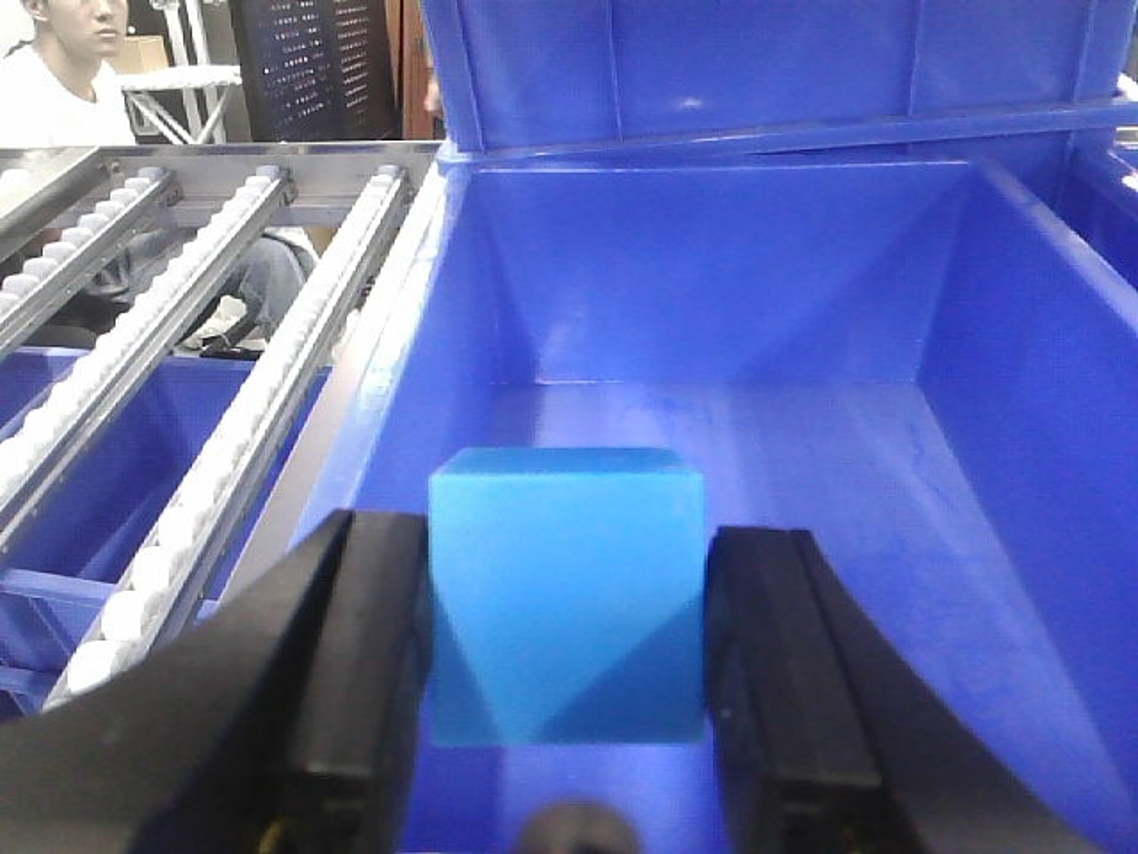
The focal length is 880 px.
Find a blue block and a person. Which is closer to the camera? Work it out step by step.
Blue block: at (560, 595), depth ≈ 10.8 cm
Person: at (64, 64), depth ≈ 174.9 cm
Compare the depths: 10.8 < 174.9
Closer to the camera: blue block
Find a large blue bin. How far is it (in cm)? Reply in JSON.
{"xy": [747, 301], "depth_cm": 61.1}
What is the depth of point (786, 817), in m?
0.074
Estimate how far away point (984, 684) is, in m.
0.430
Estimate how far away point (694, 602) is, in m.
0.108
